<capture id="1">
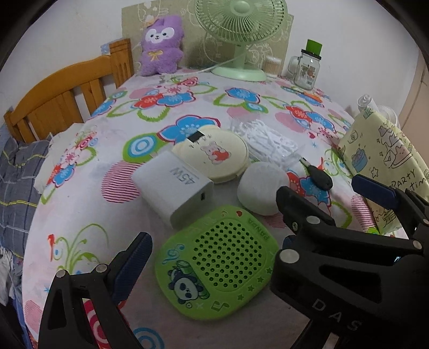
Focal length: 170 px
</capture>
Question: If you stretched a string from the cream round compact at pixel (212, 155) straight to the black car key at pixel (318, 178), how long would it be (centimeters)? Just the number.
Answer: 13.0

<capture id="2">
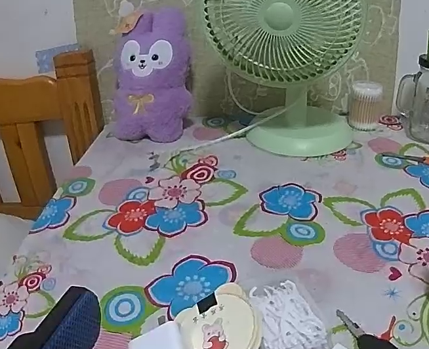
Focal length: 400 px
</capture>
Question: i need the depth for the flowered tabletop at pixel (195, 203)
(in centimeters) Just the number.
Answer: 50.2

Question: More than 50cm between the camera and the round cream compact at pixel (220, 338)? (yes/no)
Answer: No.

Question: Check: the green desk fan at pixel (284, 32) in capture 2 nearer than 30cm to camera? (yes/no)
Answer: No.

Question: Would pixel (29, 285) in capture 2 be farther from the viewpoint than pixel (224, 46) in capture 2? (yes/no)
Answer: No.

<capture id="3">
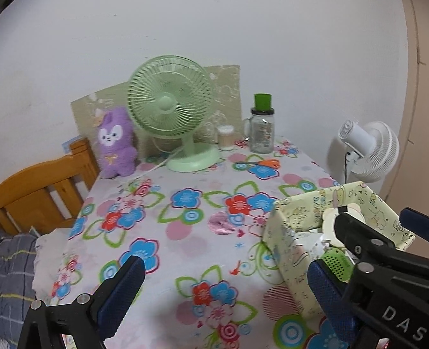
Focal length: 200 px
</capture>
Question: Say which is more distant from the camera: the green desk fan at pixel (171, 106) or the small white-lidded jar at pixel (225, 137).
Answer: small white-lidded jar

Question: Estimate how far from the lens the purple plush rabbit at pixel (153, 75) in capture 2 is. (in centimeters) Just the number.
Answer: 63.1

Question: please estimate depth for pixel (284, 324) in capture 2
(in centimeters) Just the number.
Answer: 30.9

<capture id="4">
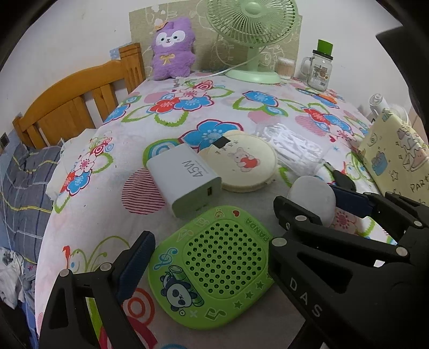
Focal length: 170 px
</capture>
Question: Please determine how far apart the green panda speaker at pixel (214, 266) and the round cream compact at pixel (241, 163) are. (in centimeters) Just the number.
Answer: 9.9

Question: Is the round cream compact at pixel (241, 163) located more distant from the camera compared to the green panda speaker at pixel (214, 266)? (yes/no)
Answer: Yes.

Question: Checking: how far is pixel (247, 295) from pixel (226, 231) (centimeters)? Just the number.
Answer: 4.8

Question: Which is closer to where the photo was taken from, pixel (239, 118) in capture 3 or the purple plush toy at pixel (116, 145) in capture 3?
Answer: purple plush toy at pixel (116, 145) in capture 3

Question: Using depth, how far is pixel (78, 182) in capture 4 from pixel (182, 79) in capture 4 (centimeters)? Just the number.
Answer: 37.9

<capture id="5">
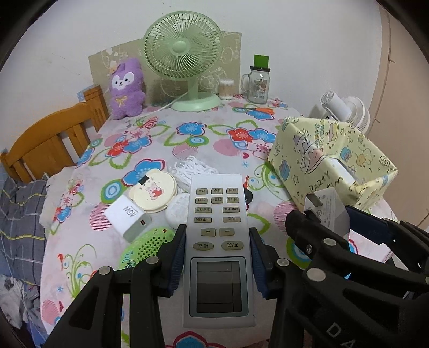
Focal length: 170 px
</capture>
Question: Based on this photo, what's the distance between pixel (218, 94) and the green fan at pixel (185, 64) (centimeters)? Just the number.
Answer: 25.4

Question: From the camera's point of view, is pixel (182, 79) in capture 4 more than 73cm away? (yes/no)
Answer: No.

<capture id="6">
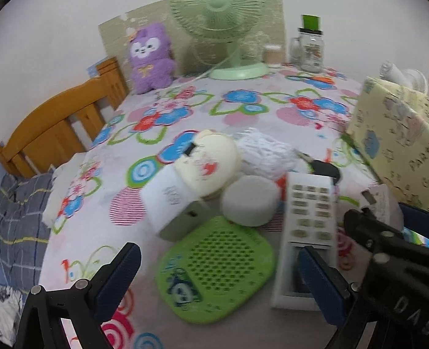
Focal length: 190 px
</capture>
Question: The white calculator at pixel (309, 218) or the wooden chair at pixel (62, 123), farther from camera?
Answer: wooden chair

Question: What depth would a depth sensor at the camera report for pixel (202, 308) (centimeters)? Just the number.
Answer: 11.0

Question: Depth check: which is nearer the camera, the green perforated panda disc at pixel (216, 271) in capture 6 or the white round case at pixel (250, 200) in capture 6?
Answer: green perforated panda disc

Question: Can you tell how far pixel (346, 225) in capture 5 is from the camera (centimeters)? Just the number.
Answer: 10.2

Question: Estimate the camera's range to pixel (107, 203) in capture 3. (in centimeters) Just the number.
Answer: 48.0

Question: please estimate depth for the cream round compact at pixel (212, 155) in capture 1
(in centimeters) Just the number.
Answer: 16.6

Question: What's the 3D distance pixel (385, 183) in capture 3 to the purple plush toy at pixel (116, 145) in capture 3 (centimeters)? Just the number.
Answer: 154.3

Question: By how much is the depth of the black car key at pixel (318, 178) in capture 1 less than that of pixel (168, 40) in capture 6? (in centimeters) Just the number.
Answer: 27.3

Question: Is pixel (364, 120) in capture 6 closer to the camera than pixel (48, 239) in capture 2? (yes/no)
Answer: Yes.

